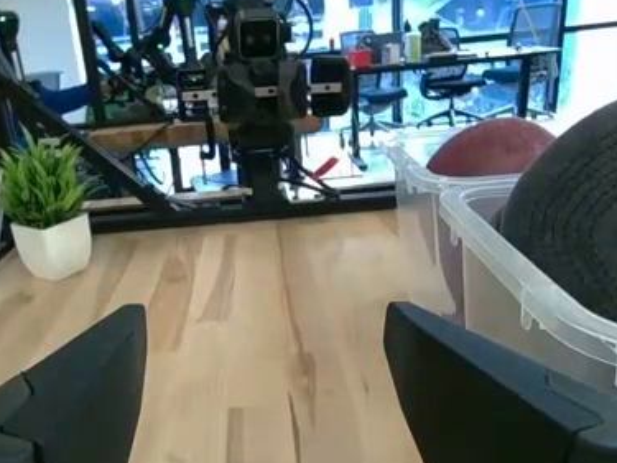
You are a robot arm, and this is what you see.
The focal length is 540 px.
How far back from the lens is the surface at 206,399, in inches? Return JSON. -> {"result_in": 15.1}
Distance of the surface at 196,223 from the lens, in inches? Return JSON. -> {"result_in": 30.0}
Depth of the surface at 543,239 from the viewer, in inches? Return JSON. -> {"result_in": 11.0}
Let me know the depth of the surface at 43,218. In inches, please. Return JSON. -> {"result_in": 22.2}
